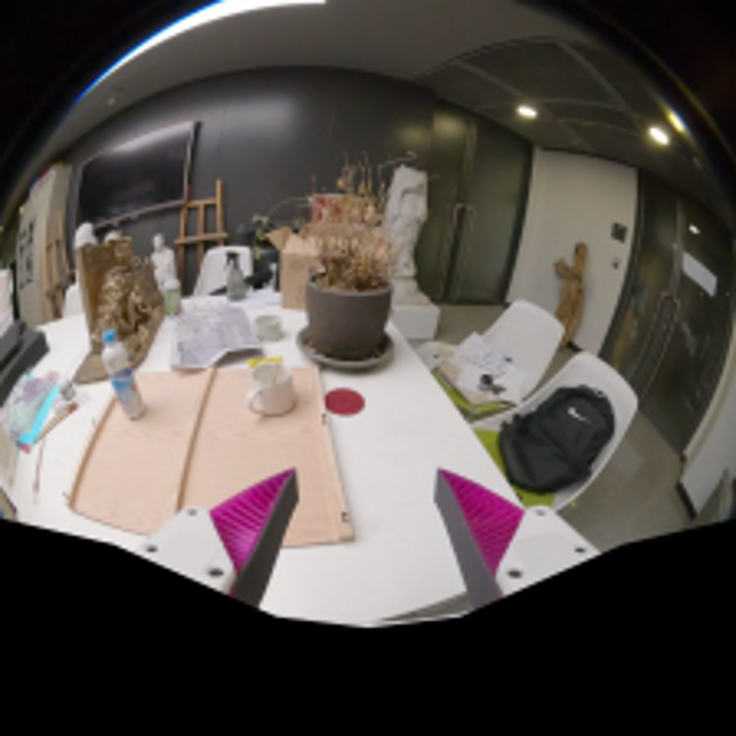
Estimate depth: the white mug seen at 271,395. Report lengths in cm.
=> Measured from the camera, the white mug seen at 271,395 is 53.5 cm away.
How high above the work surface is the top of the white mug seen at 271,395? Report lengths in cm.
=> Measured up from the work surface, the highest point of the white mug seen at 271,395 is at 8.0 cm.
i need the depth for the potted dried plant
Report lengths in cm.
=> The potted dried plant lies at roughly 65.0 cm from the camera.
